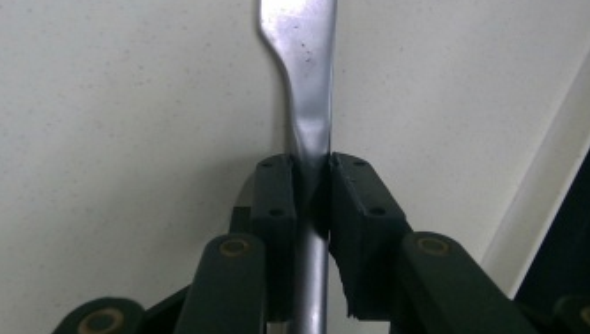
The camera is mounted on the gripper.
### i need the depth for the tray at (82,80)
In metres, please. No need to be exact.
0.09 metres

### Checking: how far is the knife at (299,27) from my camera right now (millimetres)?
91 millimetres

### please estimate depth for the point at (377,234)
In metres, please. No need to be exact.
0.07 metres

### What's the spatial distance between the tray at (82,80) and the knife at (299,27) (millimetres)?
54 millimetres

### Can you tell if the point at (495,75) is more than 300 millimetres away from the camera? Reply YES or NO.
NO

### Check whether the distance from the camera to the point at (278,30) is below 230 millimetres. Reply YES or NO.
YES

